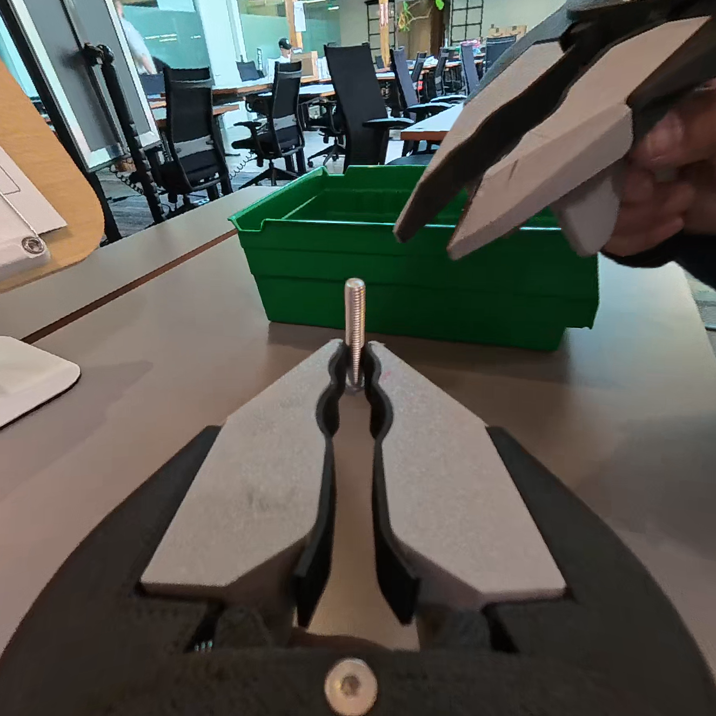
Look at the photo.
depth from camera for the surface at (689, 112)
That's 167 millimeters.
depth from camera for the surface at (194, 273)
That's 553 millimeters.
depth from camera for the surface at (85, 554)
That's 66 millimeters.
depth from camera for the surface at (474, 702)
That's 46 millimeters.
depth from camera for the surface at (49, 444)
That's 300 millimeters.
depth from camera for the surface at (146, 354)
That's 393 millimeters.
